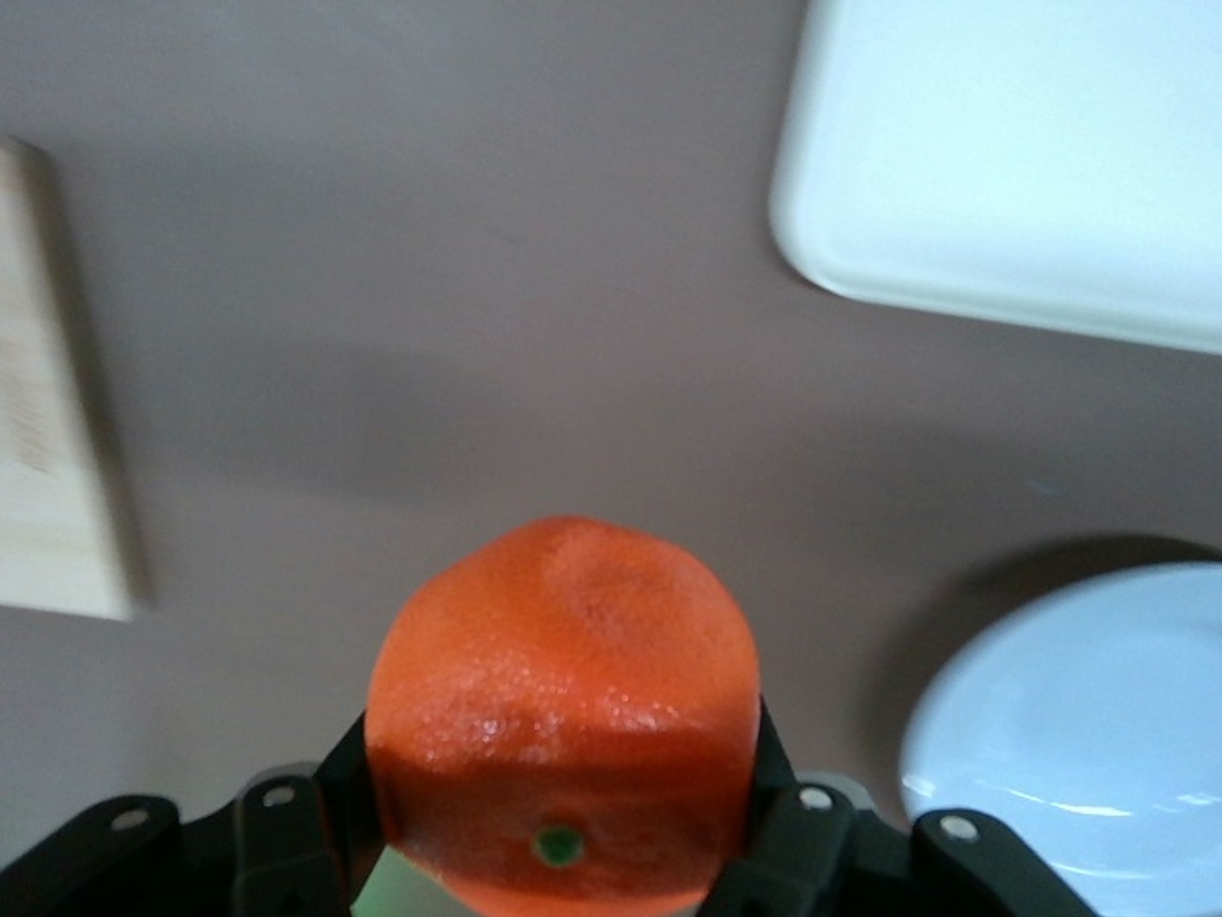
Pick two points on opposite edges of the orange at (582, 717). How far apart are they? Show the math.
Real size ≈ 6.9 cm
Opposite edges: (367, 717), (758, 717)
Size in the image = 758 - 367 = 391 px
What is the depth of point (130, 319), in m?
0.34
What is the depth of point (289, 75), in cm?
29.2
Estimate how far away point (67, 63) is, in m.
0.30
